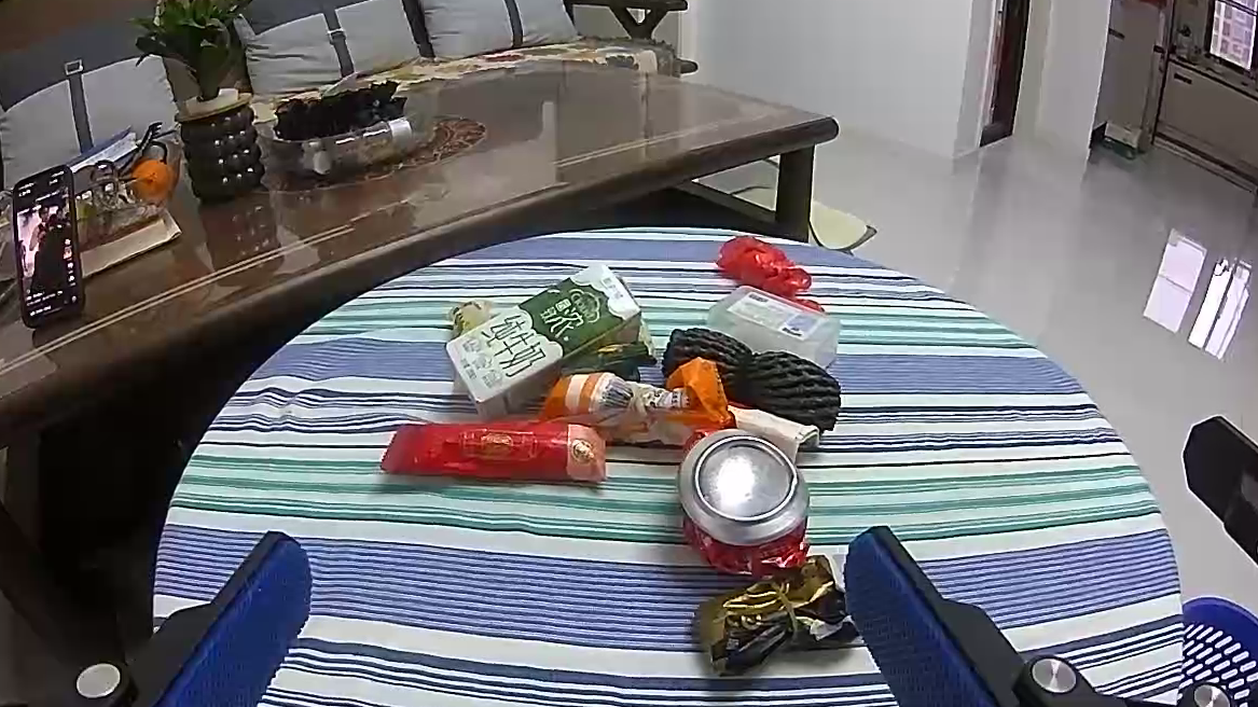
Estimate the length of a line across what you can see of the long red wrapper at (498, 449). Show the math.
Real size ≈ 12.6 cm
Endpoints: (389, 445), (604, 454)
Apparent size = √((604 - 389)² + (454 - 445)²) = 215 px
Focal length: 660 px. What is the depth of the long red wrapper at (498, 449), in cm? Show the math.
Distance from the camera = focal length · real size / apparent size = 660 · 12.6 / 215 = 38.7 cm
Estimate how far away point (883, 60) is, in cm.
231.6
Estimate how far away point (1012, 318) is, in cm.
138.9
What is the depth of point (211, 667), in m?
0.075
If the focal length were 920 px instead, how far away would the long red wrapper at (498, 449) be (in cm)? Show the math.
Distance from the camera = focal length · real size / apparent size = 920 · 12.6 / 215 = 53.9 cm
